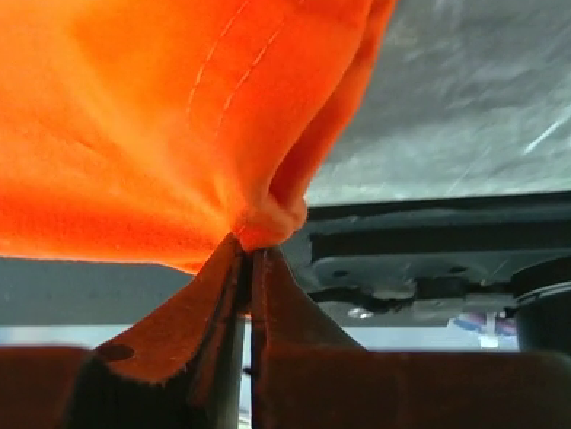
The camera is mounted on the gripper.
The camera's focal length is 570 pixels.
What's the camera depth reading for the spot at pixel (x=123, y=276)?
The spot at pixel (x=123, y=276) has a depth from the camera of 24.6 centimetres.
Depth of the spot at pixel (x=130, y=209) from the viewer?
Relative to the camera, the spot at pixel (x=130, y=209) sits at a depth of 14.8 centimetres.
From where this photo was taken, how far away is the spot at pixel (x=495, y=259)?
Measured from the camera, the spot at pixel (x=495, y=259) is 19.7 centimetres away.
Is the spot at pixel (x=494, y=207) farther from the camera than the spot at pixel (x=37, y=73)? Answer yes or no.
Yes
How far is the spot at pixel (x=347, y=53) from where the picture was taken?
From the look of it, the spot at pixel (x=347, y=53) is 10.1 centimetres from the camera.
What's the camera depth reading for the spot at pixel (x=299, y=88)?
The depth at the spot at pixel (x=299, y=88) is 10.6 centimetres.
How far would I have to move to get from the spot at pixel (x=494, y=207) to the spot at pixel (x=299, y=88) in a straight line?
The direct distance between the spot at pixel (x=494, y=207) and the spot at pixel (x=299, y=88) works out to 9.8 centimetres.
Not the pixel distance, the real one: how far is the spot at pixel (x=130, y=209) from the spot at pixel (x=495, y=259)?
Measured point to point, the spot at pixel (x=130, y=209) and the spot at pixel (x=495, y=259) are 12.3 centimetres apart.
